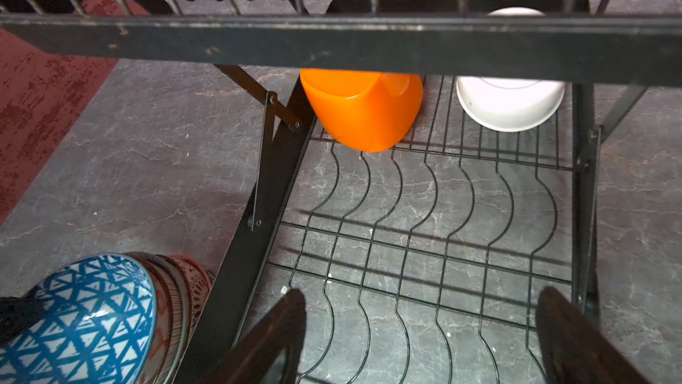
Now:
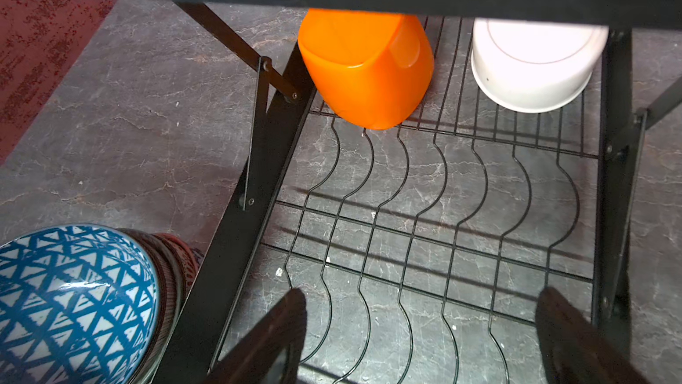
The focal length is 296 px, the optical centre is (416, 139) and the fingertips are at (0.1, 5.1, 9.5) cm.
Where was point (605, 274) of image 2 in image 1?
[581, 275]
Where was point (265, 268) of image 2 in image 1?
[271, 287]
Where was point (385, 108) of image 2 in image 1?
[380, 132]
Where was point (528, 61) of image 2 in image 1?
[505, 87]
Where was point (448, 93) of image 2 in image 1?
[437, 116]
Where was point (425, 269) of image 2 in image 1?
[420, 281]
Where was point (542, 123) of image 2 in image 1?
[521, 141]
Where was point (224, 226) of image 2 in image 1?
[234, 246]
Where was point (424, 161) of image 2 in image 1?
[416, 179]
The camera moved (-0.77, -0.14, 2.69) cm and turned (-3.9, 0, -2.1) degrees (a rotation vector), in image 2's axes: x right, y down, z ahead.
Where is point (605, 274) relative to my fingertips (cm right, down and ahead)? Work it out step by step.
Same point in image 1: (581, 275)
Lens distortion: small
Without the rotation = (581, 275) rotated by (3.9, 0, 2.1) degrees = (572, 257)
Disparity in x = 572 - 605 = -33 px
Pixels from centre = 572 - 416 = 156 px
Depth = (focal length * move right - pixels from centre * move ahead) / disparity = (296 * (-0.77) - 156 * 2.69) / (-33) = (-227.92 - 419.64) / (-33) = -647.56 / (-33) = 19.6 cm
Right of the camera ≈ 12.5 cm
Down from the camera ≈ 8.3 cm
From the fingertips = (right, down, depth) - fingertips = (12.5, 8.3, 19.6) - (0.1, 5.1, 9.5) = (12.4, 3.2, 10.1) cm
Between the fingers? no
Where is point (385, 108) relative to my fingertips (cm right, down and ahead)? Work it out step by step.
Same point in image 1: (380, 132)
Lens distortion: small
Without the rotation = (380, 132) rotated by (3.9, 0, 2.1) degrees = (381, 110)
Disparity in x = 381 - 385 = -4 px, too small to triangulate
Estimated depth ≈ 26.2 cm
Right of the camera ≈ -2.8 cm
Down from the camera ≈ -2.5 cm
From the fingertips = (right, down, depth) - fingertips = (-2.8, -2.5, 26.2) - (0.1, 5.1, 9.5) = (-2.9, -7.6, 16.7) cm
Between the fingers? no
